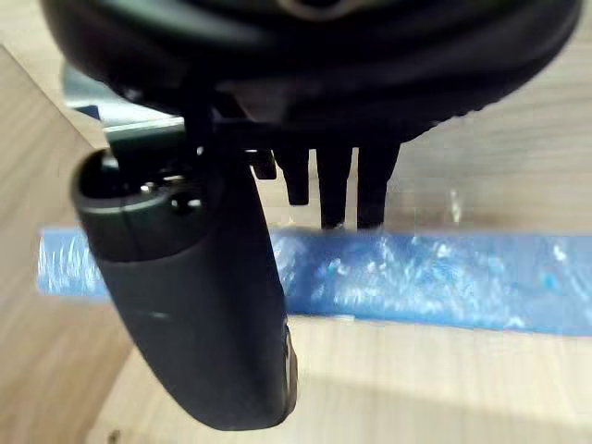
Seen from the camera, of the point at (81,103) and the point at (564,92) the further one is the point at (564,92).
The distance of the point at (350,363) from the point at (81,103) is about twenty-nine centimetres.
Weighing the point at (213,407) against the point at (350,363) for camera distance, the nearer is the point at (213,407).
From the camera's viewpoint, the farther of the point at (191,230) and the point at (510,146) is the point at (510,146).
As the crow flies, the point at (191,230) to the point at (510,146) is twenty-one centimetres.
